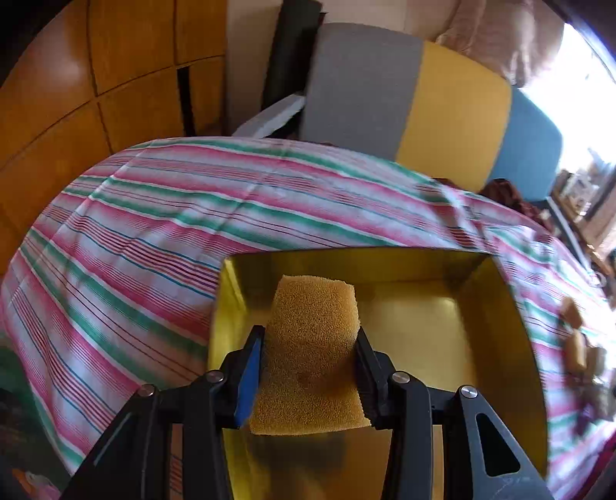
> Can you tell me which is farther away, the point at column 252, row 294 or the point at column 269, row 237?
The point at column 269, row 237
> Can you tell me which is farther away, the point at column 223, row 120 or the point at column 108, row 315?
The point at column 223, row 120
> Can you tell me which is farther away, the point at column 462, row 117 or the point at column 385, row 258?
The point at column 462, row 117
